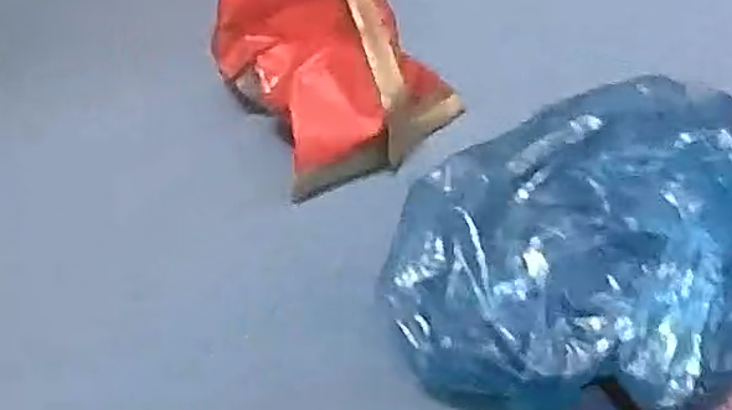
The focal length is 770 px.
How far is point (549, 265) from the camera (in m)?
0.163
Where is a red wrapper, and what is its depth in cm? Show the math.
Pixel: (307, 41)
Opposite edges: (253, 105), (388, 5)
Apparent span = sqrt((388 - 253)**2 + (105 - 5)**2) = 168 px
Actual span ~ 5.9 cm
Depth = focal length * actual span / apparent span = 770 * 5.9 / 168 = 27.0 cm
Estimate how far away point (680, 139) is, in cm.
16.1
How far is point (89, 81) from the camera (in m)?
0.303
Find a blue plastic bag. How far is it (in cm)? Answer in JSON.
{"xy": [637, 231], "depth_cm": 15.8}
